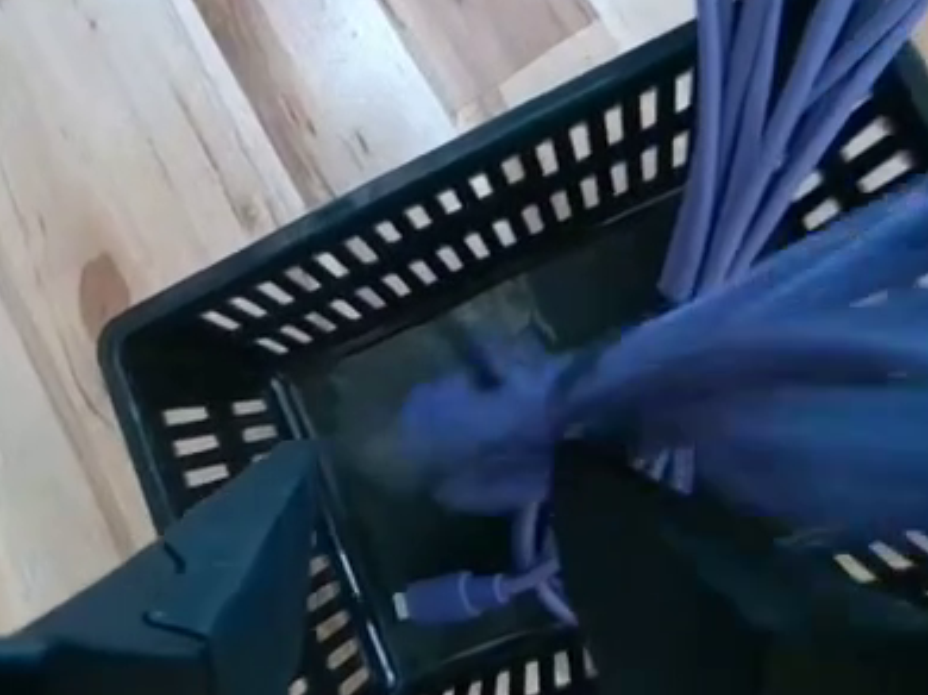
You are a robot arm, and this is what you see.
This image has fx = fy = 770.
Assuming grippers parked at each side edge of the image and the closer one picks things up, will the right gripper pick up the black basket near (277, 351)? Answer: no
Looking at a transparency of this image from its reverse side, is the black basket near (277, 351) to the right or left? Answer: right
